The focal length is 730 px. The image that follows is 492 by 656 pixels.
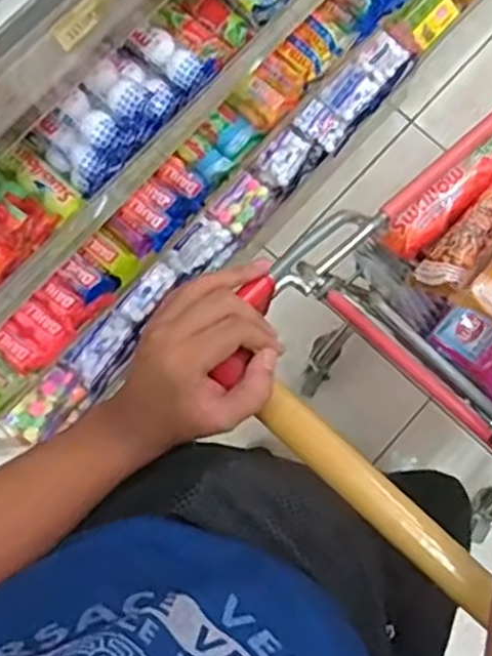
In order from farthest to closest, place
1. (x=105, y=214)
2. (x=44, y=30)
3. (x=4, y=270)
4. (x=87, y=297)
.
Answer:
1. (x=87, y=297)
2. (x=105, y=214)
3. (x=4, y=270)
4. (x=44, y=30)

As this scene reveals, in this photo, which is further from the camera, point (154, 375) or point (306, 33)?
point (306, 33)

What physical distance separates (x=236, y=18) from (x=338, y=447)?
539mm

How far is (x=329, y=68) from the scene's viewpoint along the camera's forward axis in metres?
1.067

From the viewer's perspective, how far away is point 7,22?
1.953 feet

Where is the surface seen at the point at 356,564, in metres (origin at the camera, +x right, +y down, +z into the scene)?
(0.079, 0.167, 0.514)

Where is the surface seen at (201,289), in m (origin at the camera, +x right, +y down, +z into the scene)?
(-0.028, -0.025, 0.468)

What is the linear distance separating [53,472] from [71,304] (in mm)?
588

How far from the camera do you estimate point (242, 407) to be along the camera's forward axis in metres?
0.458

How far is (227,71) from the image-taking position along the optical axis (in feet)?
2.759

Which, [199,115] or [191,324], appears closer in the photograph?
[191,324]

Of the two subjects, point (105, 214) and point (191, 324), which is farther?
point (105, 214)

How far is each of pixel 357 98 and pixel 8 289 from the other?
29.93 inches

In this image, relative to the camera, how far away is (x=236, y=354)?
46.3 cm

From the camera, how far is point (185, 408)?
1.498 feet

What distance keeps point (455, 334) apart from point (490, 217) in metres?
0.100

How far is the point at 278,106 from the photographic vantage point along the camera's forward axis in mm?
1051

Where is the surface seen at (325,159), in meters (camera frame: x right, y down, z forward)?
(0.149, -0.314, 1.337)

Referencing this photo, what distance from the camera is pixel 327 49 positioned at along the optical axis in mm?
1058

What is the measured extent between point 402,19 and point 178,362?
1.127 metres

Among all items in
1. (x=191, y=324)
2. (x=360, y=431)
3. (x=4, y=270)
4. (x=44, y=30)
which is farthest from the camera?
(x=360, y=431)

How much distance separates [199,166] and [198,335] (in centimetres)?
63.9

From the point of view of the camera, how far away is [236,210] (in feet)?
4.216
